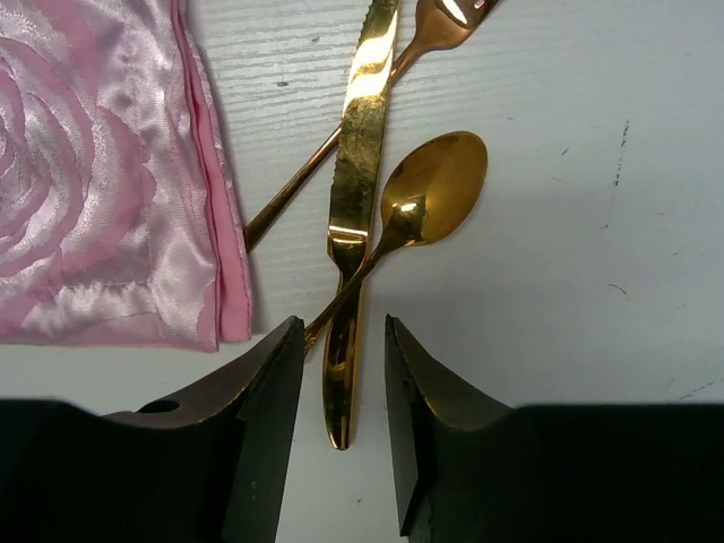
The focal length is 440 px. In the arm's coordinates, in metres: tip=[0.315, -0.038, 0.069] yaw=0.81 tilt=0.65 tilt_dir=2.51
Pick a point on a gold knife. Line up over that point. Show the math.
Gold knife: at (361, 148)
Going straight down, the gripper lands at: (359, 286)
Gap right in the image ≈ 0.001 m
Gap up in the image ≈ 0.060 m
Image right, in the arm's axes = (cos(yaw), sin(yaw)) = (cos(0.81), sin(0.81)) = (0.689, 0.724)
Image up, in the arm's axes = (-sin(yaw), cos(yaw)) = (-0.724, 0.689)
Move = gap right × image right + gap up × image up = 0.001 × (0.689, 0.724) + 0.060 × (-0.724, 0.689) = (-0.043, 0.042) m
Goal = tip + move = (0.315, -0.038) + (-0.043, 0.042) = (0.272, 0.004) m
Length of the move = √((-0.043)² + 0.042²) = 0.060 m
Lined up before moving (within 0.02 m)? 0.060 ≥ 0.02, so no
